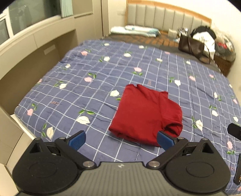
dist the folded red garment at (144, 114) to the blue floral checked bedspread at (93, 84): 334 mm
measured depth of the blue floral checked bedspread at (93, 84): 590 mm
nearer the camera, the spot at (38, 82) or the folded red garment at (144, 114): the folded red garment at (144, 114)
